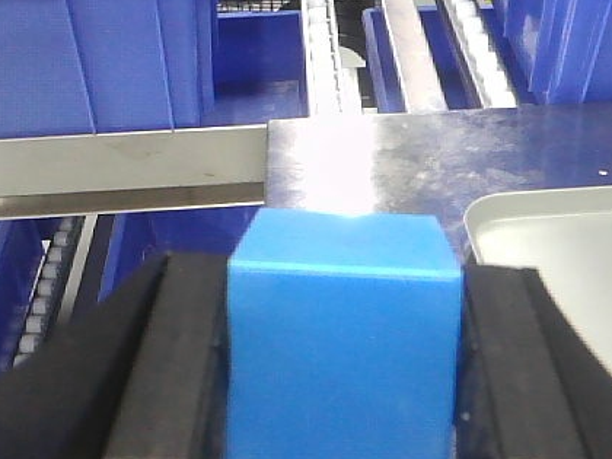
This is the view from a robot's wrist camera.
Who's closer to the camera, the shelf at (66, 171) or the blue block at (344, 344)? the blue block
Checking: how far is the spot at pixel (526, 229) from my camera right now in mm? approx. 481 millimetres
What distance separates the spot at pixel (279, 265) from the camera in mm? approx. 105 millimetres
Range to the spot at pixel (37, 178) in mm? approx. 648 millimetres
